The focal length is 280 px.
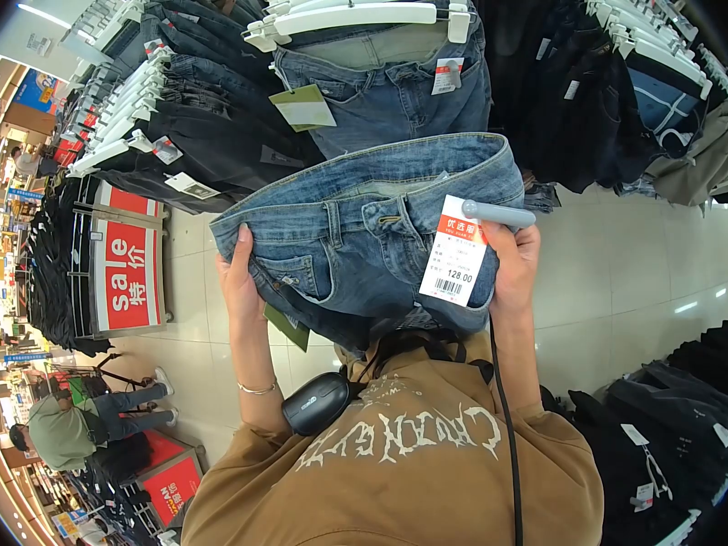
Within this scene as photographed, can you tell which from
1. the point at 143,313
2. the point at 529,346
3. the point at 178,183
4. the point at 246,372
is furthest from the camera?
the point at 143,313

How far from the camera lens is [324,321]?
0.430 metres

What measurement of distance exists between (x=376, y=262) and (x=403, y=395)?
162 mm

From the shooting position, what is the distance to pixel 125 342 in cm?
177.4

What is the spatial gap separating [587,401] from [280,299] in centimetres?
118.0

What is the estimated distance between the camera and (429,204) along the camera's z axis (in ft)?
0.734

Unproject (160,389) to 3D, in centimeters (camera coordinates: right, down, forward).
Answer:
(-140.5, 80.9, 143.3)

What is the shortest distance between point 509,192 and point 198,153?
1.861 ft

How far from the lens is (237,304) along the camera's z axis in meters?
0.276

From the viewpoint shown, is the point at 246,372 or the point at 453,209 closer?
the point at 453,209

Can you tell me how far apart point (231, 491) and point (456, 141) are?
40.7cm

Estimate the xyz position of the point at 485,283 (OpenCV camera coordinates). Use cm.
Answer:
(10.6, 0.9, 22.8)

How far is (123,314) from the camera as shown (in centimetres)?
112.7

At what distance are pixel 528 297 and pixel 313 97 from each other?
455 millimetres

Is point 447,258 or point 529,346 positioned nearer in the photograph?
point 447,258

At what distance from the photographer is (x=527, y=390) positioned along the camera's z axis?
0.269 m

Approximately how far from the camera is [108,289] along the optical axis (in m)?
1.035

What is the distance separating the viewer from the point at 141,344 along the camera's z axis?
1.767 meters

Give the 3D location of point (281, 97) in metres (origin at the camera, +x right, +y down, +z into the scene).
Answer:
(-0.145, -0.315, 0.413)

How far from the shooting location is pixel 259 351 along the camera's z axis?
317 mm

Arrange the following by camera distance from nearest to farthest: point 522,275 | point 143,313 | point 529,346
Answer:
point 522,275 → point 529,346 → point 143,313

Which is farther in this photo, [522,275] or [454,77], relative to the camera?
[454,77]

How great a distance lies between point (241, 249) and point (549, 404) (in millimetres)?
1097
